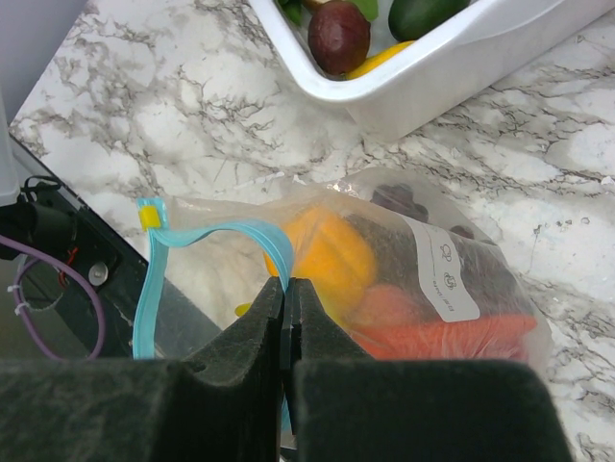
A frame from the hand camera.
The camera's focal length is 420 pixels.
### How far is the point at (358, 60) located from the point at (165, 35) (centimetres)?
about 32.4 centimetres

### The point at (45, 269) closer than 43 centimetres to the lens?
no

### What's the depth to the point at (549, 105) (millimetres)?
about 365 millimetres

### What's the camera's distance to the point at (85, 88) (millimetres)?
about 600 millimetres

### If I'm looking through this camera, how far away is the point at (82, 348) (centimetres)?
about 49.8 centimetres

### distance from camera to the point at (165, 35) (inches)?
about 22.1 inches

